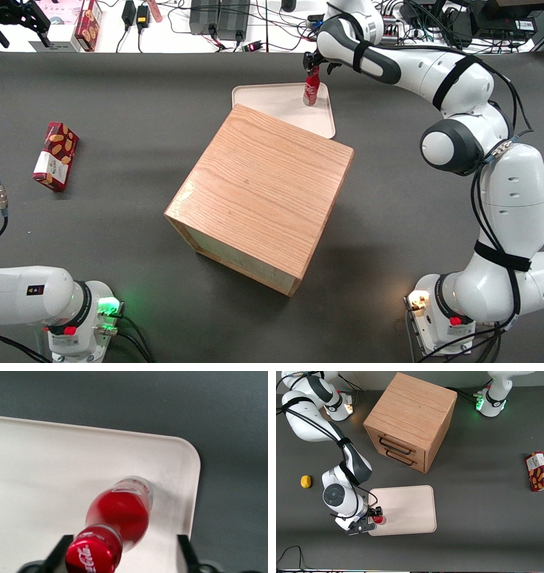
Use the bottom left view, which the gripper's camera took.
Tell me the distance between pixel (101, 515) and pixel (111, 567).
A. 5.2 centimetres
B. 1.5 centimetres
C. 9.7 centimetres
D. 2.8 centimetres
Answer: A
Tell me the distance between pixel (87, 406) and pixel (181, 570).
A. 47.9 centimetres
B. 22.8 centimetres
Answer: B
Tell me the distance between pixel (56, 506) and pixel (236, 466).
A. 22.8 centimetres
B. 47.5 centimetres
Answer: A
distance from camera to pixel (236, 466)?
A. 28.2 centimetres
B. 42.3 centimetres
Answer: A
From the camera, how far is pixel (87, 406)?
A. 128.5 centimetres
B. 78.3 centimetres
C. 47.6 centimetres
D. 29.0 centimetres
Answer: D
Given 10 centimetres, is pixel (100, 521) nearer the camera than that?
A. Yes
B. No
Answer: B
